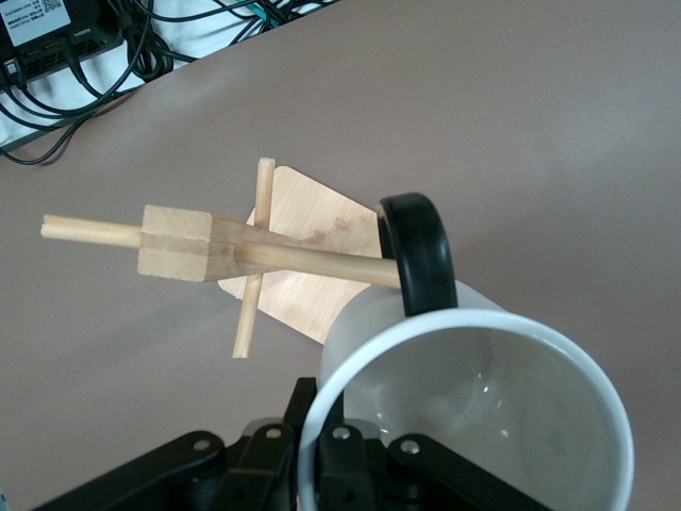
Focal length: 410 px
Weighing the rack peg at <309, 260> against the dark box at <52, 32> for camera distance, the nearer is the rack peg.
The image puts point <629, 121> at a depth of 46.5 cm.
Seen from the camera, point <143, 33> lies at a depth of 46.5 cm.
